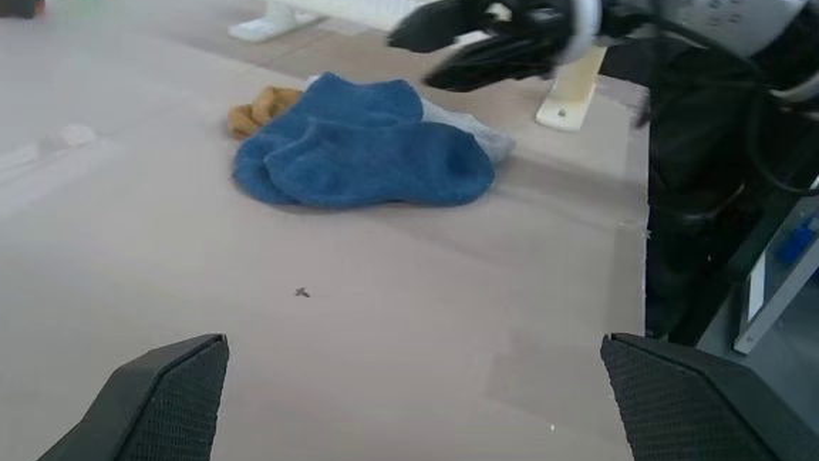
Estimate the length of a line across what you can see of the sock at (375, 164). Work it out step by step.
Actual size ≈ 16.2 cm
Opposite edges: (265, 162), (492, 168)
Size in pixels = √((492 - 265)² + (168 - 162)²) = 227 px
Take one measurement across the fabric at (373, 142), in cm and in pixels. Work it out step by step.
Actual size ≈ 16.4 cm
Opposite edges: (252, 136), (481, 149)
Size in pixels = √((481 - 252)² + (149 - 136)²) = 229 px
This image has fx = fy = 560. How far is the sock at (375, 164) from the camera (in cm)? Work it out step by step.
Distance from the camera = focal length × actual size / size in pixels = 560 × 16.2 / 227 = 40.0 cm
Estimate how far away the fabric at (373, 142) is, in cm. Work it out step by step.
Distance from the camera = focal length × actual size / size in pixels = 560 × 16.4 / 229 = 40.1 cm
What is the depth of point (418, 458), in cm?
21.6
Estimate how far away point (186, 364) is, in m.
0.084
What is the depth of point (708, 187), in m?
0.778
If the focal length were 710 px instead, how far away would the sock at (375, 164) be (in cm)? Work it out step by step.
Distance from the camera = focal length × actual size / size in pixels = 710 × 16.2 / 227 = 50.7 cm
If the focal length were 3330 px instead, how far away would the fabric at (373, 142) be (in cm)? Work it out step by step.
Distance from the camera = focal length × actual size / size in pixels = 3330 × 16.4 / 229 = 238.5 cm
